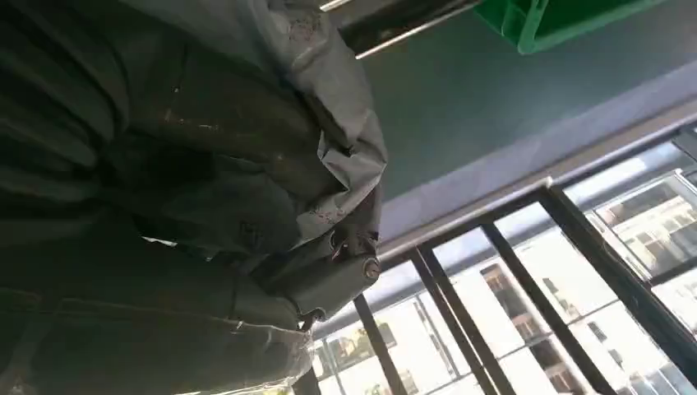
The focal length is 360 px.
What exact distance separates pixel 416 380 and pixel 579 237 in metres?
1.63

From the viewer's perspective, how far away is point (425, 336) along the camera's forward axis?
2.65 m

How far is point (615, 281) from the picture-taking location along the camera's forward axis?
250.7cm

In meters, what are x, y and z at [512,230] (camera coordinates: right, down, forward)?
(1.314, 0.248, 2.850)

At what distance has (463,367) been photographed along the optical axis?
2.48 meters

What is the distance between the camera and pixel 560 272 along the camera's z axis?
2645 mm

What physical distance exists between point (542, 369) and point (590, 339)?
0.39 metres

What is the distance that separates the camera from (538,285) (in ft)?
8.62

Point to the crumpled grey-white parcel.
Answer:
(329,108)

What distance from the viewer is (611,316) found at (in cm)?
243.1

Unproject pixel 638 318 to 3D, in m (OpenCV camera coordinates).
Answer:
(1.947, 0.795, 2.369)

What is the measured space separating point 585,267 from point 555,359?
71.9 centimetres

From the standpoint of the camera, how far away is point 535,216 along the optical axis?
2.86 metres

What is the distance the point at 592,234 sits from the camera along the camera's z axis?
2658mm

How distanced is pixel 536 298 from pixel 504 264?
32.0cm
